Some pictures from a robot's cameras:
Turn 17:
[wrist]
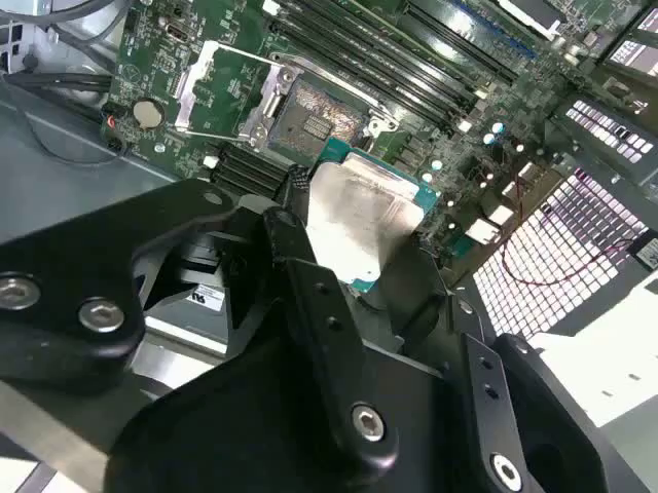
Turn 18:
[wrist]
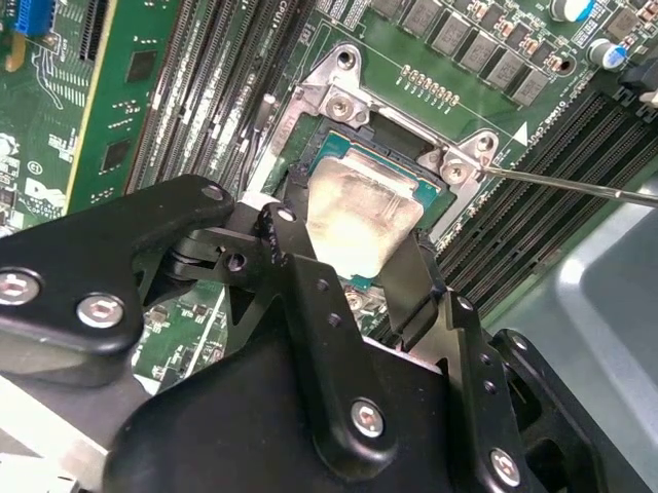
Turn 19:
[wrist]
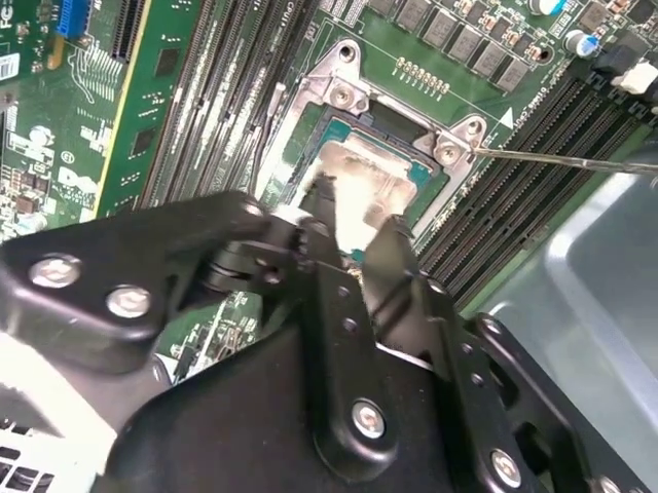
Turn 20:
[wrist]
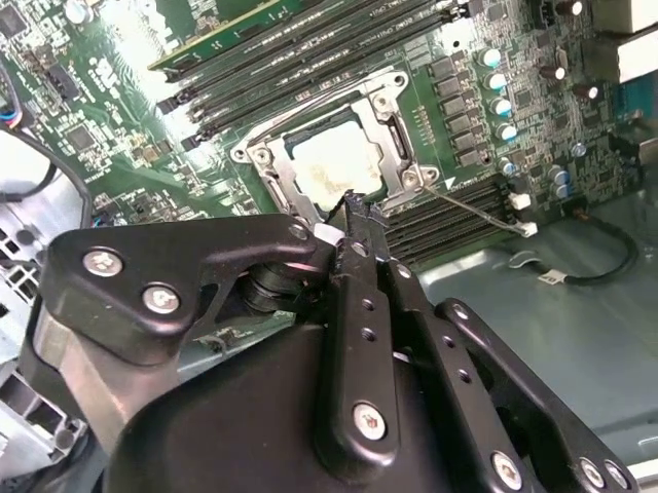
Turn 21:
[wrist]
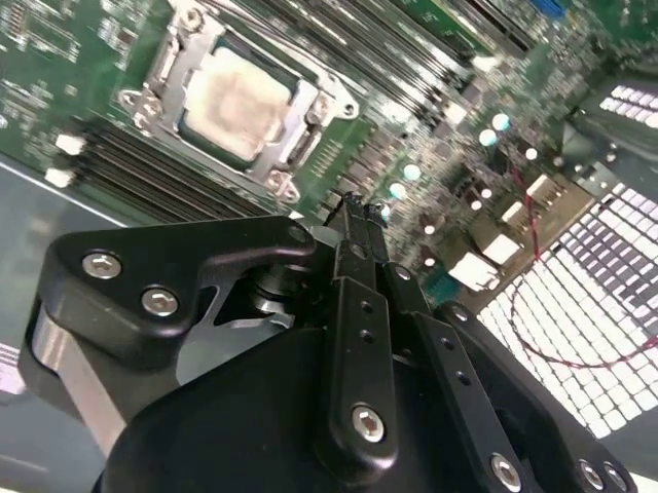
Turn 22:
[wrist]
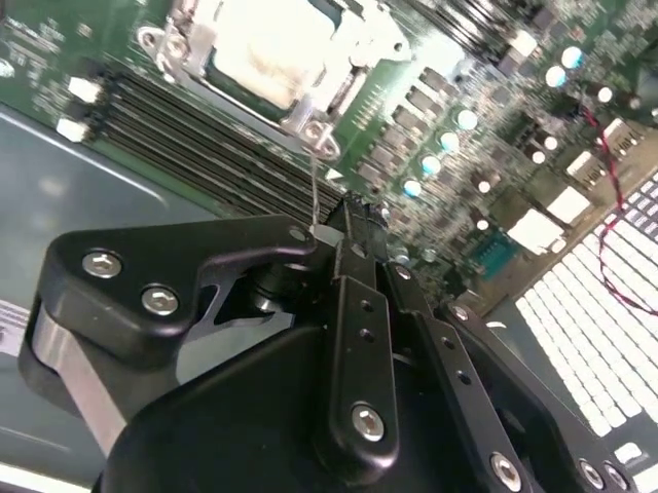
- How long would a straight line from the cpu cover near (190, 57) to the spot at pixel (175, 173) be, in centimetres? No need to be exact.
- 6 centimetres
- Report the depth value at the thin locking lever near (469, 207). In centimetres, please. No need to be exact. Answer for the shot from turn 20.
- 24 centimetres
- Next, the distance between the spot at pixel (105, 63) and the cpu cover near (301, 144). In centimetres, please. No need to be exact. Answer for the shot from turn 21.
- 10 centimetres
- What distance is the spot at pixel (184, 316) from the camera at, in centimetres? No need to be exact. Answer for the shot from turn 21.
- 7 centimetres
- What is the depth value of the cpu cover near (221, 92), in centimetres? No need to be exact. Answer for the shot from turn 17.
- 29 centimetres
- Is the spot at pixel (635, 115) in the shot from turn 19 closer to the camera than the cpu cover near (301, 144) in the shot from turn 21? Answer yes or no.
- Yes
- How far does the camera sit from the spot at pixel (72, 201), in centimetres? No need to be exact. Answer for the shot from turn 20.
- 25 centimetres
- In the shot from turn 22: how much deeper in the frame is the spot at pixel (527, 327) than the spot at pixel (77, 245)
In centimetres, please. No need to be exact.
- 12 centimetres
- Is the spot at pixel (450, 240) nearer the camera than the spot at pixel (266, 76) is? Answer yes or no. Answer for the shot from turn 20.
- No
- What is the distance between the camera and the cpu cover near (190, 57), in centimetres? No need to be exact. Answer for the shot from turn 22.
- 18 centimetres
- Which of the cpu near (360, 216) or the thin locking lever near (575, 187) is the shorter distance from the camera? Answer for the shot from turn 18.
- The thin locking lever
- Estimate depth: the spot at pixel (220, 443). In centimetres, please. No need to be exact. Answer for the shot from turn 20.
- 6 centimetres
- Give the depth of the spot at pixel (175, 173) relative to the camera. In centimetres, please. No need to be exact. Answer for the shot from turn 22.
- 21 centimetres
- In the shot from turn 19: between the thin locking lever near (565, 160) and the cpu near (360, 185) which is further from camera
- The cpu
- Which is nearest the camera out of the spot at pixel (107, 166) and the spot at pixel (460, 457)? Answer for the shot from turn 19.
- The spot at pixel (460, 457)
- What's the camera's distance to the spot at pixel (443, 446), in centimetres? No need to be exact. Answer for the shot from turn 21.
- 7 centimetres
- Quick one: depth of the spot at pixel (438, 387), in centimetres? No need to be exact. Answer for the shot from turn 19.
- 9 centimetres
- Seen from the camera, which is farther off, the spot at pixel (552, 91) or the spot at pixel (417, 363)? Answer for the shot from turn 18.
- The spot at pixel (552, 91)
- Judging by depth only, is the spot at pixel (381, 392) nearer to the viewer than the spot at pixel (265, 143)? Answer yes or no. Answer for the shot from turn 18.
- Yes
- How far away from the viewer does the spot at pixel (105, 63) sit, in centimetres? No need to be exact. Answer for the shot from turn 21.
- 19 centimetres
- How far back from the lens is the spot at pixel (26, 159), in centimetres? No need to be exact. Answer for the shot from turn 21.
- 21 centimetres
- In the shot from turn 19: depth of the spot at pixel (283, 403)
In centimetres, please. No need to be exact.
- 7 centimetres
